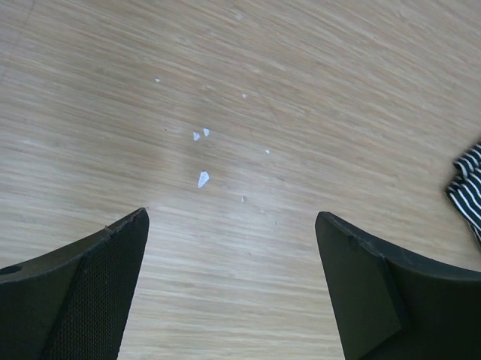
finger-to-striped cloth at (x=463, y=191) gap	0.38 metres.
